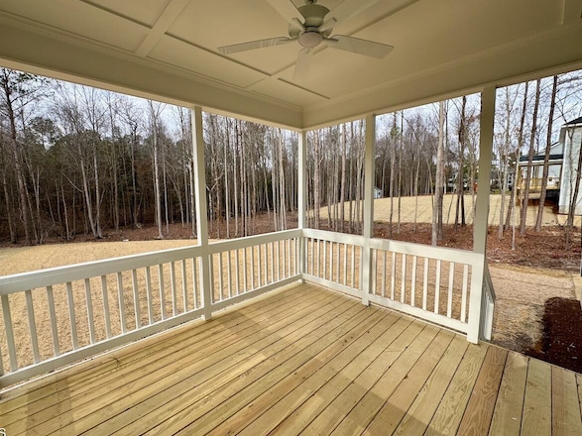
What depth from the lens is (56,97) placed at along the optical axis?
5095mm

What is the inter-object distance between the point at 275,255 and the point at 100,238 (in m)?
4.77

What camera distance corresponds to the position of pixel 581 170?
14.9 feet

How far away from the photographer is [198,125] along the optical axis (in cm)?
265

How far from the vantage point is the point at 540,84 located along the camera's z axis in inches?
201

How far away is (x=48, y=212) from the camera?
4.83m

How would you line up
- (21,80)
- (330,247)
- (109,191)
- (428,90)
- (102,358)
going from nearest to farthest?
(102,358) < (428,90) < (330,247) < (21,80) < (109,191)

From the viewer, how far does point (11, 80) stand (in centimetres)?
416

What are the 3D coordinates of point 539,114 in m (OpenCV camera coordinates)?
(5.17, -2.16, 5.22)

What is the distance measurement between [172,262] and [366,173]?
2533mm

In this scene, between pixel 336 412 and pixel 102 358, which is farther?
pixel 102 358

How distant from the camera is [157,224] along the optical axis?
702cm

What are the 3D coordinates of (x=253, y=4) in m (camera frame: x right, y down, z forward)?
(-0.24, -1.36, 1.55)

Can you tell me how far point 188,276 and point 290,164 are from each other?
474cm

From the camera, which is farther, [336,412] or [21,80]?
[21,80]

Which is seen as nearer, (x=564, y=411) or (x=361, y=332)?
(x=564, y=411)

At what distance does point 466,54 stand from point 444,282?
195 inches

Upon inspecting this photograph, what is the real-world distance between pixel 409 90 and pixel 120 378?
382cm

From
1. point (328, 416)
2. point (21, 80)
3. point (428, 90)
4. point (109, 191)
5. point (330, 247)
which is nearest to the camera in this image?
point (328, 416)

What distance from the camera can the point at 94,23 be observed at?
172 centimetres

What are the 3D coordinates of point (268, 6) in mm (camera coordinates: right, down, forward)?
(-148, -1361, 1574)

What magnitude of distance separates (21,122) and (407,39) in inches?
255

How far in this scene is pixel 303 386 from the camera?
184 centimetres
